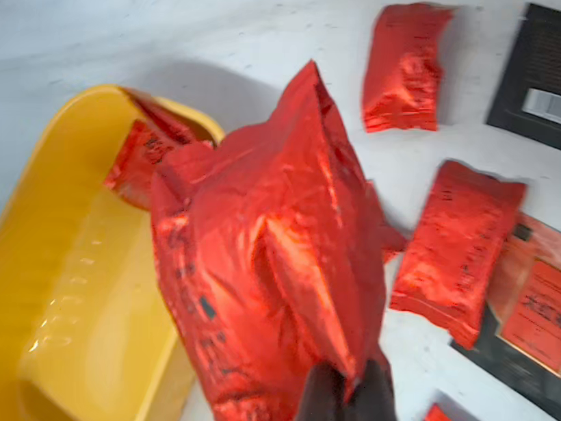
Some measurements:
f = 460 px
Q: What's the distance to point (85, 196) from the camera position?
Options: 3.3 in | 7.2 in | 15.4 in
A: 15.4 in
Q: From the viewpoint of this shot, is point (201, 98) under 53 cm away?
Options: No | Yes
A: Yes
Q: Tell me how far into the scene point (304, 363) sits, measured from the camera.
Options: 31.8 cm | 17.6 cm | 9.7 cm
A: 9.7 cm
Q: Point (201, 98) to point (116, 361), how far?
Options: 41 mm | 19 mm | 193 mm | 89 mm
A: 193 mm
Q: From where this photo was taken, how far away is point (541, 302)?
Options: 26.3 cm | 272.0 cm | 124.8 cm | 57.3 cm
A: 26.3 cm
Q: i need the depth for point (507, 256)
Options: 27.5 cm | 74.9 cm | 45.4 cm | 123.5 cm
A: 27.5 cm
